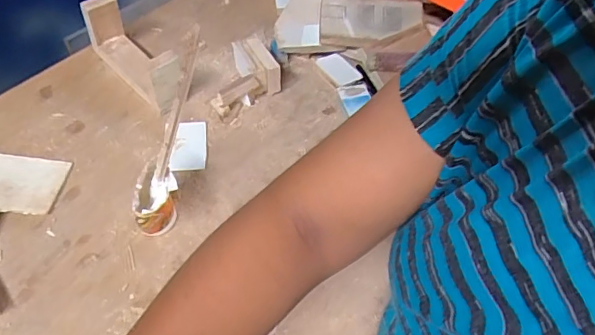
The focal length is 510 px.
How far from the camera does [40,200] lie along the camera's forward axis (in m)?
0.525

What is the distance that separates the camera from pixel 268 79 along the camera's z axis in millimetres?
622

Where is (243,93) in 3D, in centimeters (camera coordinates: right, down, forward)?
(-6.5, -8.9, 60.8)

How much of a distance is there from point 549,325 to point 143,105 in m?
0.511

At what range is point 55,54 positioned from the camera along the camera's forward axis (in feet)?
3.194

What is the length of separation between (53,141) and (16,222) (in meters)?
0.107

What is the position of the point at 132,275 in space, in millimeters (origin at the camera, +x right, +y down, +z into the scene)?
(-158, 103, 484)

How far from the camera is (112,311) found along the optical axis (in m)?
0.461

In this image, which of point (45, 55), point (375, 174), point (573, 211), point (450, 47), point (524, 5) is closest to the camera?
point (573, 211)

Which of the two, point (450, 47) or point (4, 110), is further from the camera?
point (4, 110)

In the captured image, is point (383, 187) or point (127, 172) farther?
point (127, 172)

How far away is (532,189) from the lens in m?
0.229

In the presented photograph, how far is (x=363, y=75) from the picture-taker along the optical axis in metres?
0.657

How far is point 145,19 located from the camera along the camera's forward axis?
0.722 metres

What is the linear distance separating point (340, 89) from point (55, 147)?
34.1 cm

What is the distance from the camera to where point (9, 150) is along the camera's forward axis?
56.3 cm

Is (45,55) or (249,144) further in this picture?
(45,55)

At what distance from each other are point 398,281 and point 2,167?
443 mm

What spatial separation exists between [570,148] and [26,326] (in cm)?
44.8

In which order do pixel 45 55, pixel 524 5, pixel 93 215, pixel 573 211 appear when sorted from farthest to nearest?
pixel 45 55
pixel 93 215
pixel 524 5
pixel 573 211

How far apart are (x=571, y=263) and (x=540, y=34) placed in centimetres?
10.1

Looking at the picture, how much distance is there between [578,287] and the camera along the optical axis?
0.704ft

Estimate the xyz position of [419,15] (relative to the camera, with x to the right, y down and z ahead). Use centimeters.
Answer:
(15.9, -19.8, 66.1)
